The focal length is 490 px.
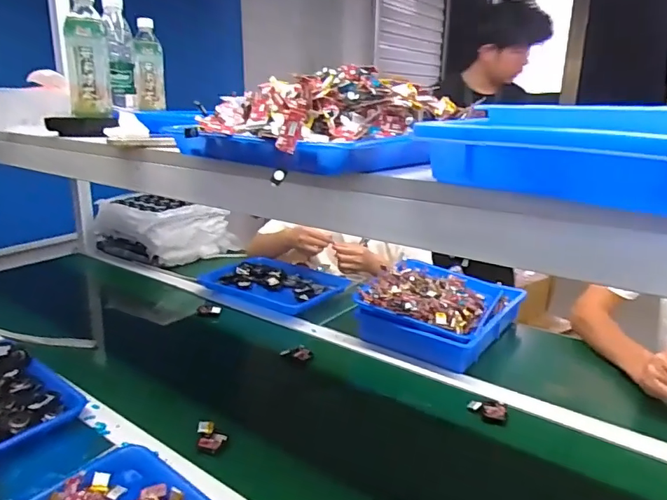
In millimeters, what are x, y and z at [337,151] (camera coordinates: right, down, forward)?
(3, -73, 362)

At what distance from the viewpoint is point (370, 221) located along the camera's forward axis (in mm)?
412

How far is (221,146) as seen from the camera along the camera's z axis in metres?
0.435

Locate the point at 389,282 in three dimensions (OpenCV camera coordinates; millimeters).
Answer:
(118, 67, 1038)

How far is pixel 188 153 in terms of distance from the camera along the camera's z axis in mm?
477

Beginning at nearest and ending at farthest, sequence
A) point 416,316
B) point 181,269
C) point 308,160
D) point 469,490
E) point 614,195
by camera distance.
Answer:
point 614,195 → point 308,160 → point 416,316 → point 469,490 → point 181,269

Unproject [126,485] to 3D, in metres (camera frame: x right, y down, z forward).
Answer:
(-0.257, 0.292, 0.616)

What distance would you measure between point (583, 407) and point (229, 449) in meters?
0.612

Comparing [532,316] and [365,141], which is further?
[532,316]

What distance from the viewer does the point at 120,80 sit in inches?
30.74

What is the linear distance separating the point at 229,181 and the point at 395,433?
897 mm

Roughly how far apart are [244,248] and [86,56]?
2.661 ft

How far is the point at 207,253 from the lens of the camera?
1395 millimetres

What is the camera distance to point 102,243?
143.2cm

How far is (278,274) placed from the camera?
122.8 cm

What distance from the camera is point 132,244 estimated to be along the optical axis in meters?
1.379

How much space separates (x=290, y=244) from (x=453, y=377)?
548mm

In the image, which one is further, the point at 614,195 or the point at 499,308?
the point at 499,308

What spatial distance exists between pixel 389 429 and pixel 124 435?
0.689 m

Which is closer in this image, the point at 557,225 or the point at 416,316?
the point at 557,225

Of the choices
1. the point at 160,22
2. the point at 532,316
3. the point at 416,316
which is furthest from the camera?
the point at 532,316

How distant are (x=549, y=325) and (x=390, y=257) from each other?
4.937 ft

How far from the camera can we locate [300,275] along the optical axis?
1240mm
